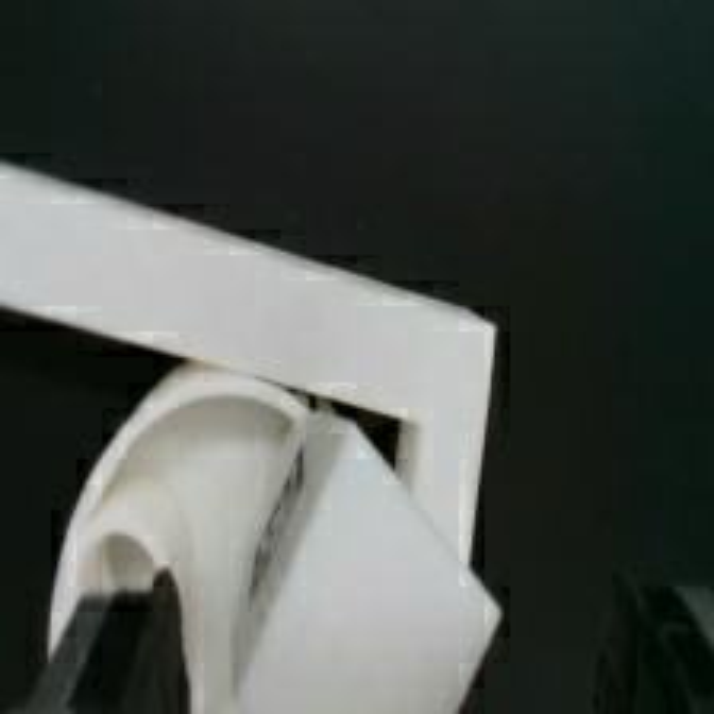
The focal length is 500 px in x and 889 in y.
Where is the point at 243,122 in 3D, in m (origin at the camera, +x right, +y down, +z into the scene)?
(-0.040, -0.043, 0.170)

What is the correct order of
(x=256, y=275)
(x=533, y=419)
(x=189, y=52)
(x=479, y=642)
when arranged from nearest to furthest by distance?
(x=479, y=642), (x=256, y=275), (x=189, y=52), (x=533, y=419)

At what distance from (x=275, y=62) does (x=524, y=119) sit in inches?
3.45

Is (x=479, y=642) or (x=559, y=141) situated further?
(x=559, y=141)

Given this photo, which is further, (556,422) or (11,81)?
(556,422)

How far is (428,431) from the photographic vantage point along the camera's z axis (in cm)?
15.4

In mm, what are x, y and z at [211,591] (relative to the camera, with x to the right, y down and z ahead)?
(-52, 46, 174)

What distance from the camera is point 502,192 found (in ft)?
0.59

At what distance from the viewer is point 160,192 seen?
0.17m

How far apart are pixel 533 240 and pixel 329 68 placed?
8.1 cm

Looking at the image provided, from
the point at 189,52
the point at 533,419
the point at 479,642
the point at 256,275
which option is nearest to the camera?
the point at 479,642

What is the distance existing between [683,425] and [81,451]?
0.22m

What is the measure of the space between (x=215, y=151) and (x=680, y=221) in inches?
6.67

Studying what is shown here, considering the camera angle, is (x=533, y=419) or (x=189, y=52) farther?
(x=533, y=419)

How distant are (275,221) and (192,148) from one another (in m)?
0.03

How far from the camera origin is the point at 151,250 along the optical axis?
5.55 inches

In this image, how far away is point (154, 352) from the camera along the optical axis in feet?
0.56

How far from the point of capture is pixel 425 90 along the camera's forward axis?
0.574 ft

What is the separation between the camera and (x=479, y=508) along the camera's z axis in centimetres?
19.0

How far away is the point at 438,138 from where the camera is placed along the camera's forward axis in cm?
17.7

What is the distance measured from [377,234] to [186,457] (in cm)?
7.7

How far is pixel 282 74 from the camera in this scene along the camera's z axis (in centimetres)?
17.0

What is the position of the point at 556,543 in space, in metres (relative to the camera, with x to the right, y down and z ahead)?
(0.074, 0.041, 0.194)
